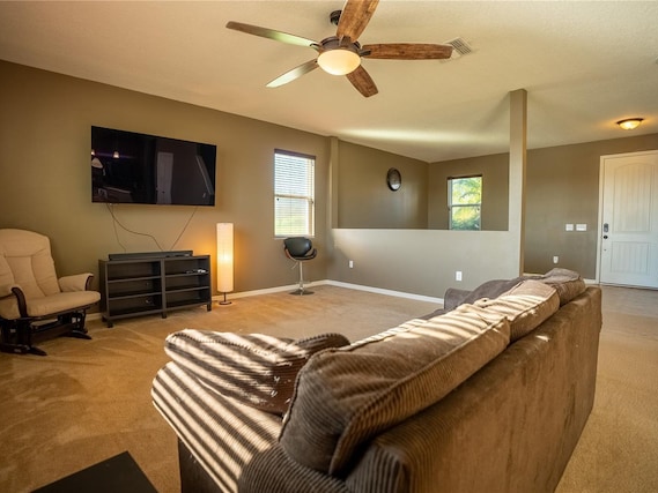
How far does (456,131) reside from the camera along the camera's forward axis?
5.67 m

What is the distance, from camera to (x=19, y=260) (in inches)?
125

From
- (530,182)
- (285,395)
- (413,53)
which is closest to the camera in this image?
(285,395)

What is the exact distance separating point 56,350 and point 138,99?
282 cm

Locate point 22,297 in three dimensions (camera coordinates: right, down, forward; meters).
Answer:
(-2.43, 0.40, 2.79)

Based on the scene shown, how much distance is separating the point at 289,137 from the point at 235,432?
5.21 metres

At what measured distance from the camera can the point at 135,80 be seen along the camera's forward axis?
12.2 feet

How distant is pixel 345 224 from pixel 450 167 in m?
3.32

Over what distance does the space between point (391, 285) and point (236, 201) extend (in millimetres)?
2622

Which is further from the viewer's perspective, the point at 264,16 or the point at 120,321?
the point at 120,321

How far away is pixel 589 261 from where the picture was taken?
6127mm

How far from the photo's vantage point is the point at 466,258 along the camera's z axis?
4.57 meters

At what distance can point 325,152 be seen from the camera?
20.1ft

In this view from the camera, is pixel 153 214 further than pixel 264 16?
Yes

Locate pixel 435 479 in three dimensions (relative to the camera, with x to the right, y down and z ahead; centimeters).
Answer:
(17, 38, 56)

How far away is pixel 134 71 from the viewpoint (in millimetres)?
3492

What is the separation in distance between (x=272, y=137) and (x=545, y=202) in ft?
17.2

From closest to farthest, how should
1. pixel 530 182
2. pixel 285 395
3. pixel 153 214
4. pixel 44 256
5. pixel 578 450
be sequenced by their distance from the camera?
pixel 285 395 → pixel 578 450 → pixel 44 256 → pixel 153 214 → pixel 530 182

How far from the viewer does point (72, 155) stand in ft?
12.1

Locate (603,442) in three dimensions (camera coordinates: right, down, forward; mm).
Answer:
(1370, 981, 1727)

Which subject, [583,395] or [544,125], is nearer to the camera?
[583,395]

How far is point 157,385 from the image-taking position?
119 centimetres

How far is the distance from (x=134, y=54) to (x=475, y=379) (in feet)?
12.3
